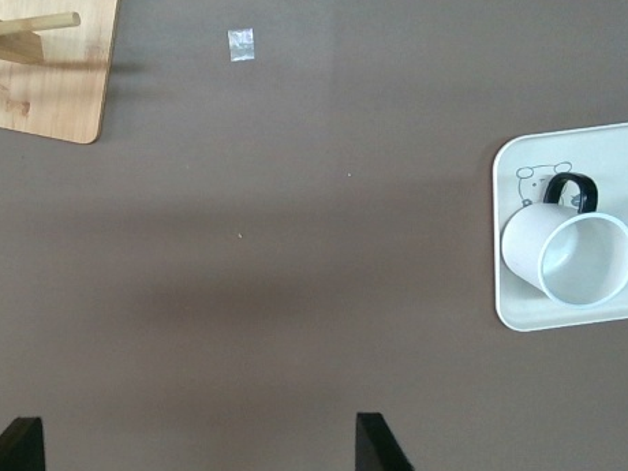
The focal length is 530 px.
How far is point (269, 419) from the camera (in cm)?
61.3
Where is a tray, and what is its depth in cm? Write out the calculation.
Pixel: (624, 156)
Edges: (580, 130), (584, 323)
Size in the image = √((584 − 580)² + (323 − 130)²) = 193 px
Actual size ≈ 21.7 cm
Distance from the camera = focal length × actual size / size in the image = 530 × 21.7 / 193 = 59.6 cm
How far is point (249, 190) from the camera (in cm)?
55.7
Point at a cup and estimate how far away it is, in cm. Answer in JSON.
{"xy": [574, 254], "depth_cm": 57.8}
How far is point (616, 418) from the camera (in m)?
0.625
